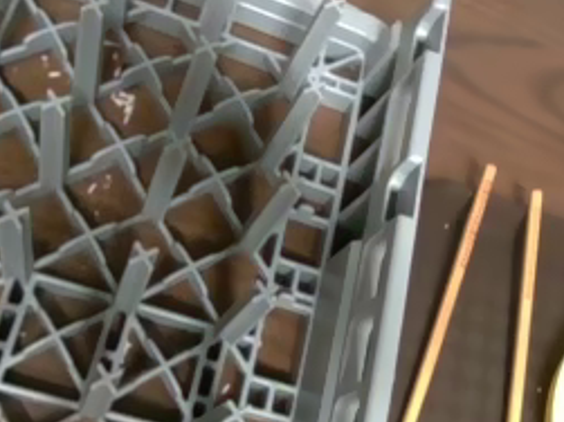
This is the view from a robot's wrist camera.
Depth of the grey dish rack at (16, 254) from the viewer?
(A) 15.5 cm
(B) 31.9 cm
B
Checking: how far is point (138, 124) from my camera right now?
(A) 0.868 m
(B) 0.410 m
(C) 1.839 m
B
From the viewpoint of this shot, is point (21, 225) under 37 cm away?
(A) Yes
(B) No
A
